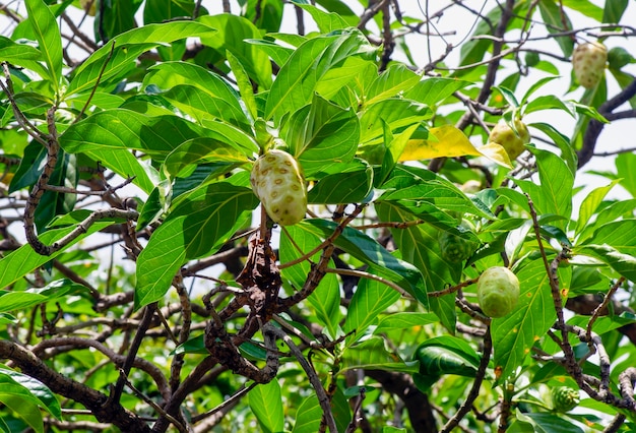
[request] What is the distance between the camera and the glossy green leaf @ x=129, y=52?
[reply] 152 cm.
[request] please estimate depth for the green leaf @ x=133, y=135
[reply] 128 cm.
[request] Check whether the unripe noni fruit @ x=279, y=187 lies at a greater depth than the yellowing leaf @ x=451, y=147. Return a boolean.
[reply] False
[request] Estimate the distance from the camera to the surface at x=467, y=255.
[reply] 148 cm.
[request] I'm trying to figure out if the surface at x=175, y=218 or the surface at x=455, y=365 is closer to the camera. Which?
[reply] The surface at x=175, y=218.
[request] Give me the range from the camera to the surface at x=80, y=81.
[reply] 155 cm.
